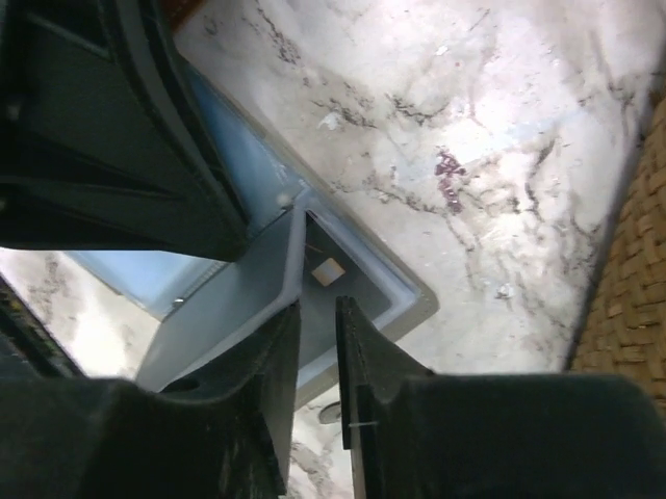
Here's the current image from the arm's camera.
Checking the surface at <276, 16> against the surface at <487, 207>, the one with less depth is the surface at <276, 16>.
Between the surface at <568, 229> and the surface at <212, 368>, the one more in the foreground is the surface at <212, 368>.
The segment joining the surface at <53, 242> and the surface at <212, 368> has a length of 69 mm.
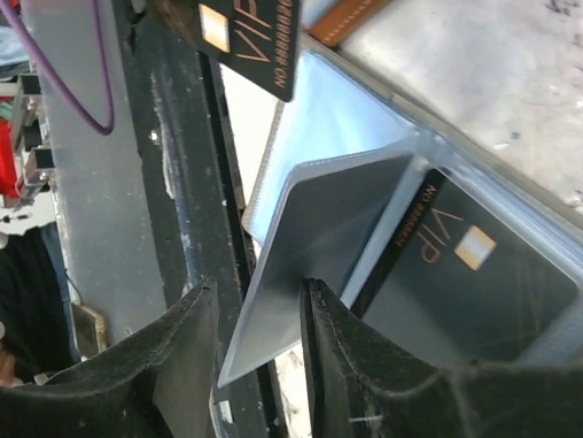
Checking the surface at <401, 340> against the surface at <38, 204>, the one with less depth is the surface at <401, 340>.
Between the surface at <294, 260> and the surface at <372, 258>, the one more in the foreground is the surface at <294, 260>.
The segment joining the surface at <401, 340> and the surface at <294, 260> has a length of 53 mm.
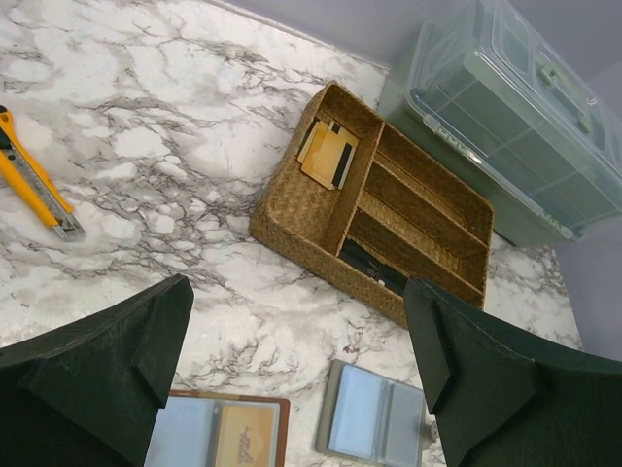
Checking the surface at <133, 176> against the surface at <409, 430>, the one with less depth is the surface at <133, 176>.
Between the surface at <398, 326> and the surface at <480, 319>, the one more in the foreground is the surface at <480, 319>.
The segment joining the surface at <133, 176> and the surface at <27, 203> has a length of 101 mm.
